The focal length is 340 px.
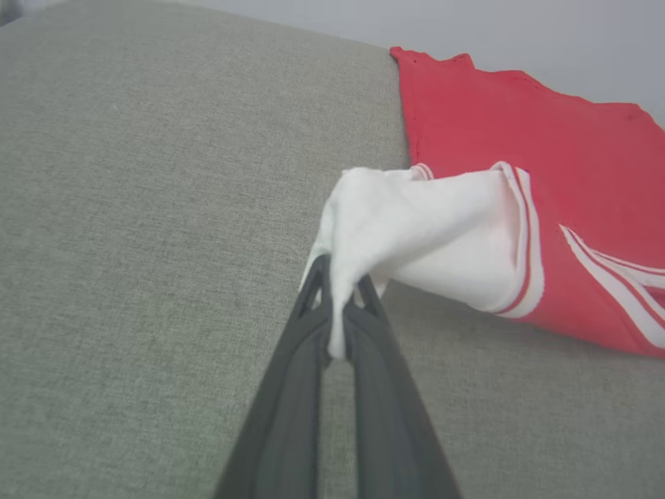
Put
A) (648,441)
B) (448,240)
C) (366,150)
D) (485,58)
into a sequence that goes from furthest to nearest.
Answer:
(485,58) → (366,150) → (648,441) → (448,240)

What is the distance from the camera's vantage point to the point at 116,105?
9.60 inches

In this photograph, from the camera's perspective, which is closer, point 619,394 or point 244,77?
point 619,394

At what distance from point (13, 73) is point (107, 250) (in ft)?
0.67

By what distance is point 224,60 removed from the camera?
0.30 metres

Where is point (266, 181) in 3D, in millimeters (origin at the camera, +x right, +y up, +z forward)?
(-42, 43, 217)

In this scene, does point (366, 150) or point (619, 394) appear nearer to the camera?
point (619, 394)

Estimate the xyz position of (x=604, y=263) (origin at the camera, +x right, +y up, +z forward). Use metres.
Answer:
(0.168, -0.009, 0.196)

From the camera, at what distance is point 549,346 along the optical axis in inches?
7.15

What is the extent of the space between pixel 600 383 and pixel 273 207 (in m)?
0.21

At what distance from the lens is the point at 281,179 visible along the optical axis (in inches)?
8.62

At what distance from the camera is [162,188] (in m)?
0.20

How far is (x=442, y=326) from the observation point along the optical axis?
0.590ft

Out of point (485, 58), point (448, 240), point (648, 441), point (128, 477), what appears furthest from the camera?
point (485, 58)

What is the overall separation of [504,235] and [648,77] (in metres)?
0.71

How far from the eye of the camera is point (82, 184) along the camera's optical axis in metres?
0.20

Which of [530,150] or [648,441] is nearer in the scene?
[648,441]

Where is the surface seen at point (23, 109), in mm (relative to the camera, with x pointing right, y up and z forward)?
(-213, 96, 232)

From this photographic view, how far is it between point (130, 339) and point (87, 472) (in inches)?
2.08

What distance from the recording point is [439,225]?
0.11 metres

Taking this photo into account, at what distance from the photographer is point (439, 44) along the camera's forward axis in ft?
1.81

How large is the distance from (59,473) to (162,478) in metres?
0.04

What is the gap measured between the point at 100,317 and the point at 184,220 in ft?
0.21
